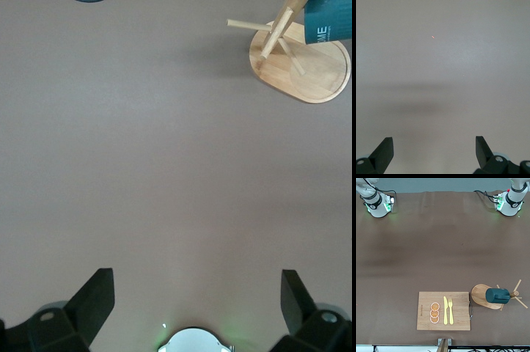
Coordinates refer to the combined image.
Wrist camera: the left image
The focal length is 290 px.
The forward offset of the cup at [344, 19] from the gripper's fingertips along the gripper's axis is 0.218 metres.
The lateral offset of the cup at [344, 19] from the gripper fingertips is 0.175 metres to the right.
